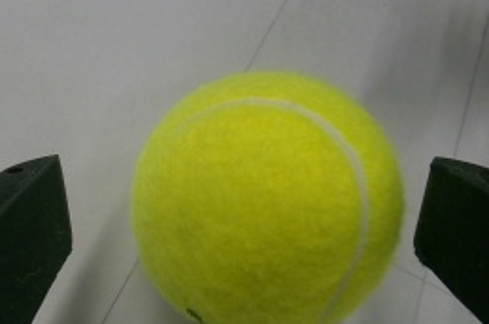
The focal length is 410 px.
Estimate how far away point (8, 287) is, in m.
0.072
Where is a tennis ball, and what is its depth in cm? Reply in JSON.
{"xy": [269, 193], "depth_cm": 7.4}
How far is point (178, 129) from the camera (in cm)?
8.5
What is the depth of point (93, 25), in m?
0.156
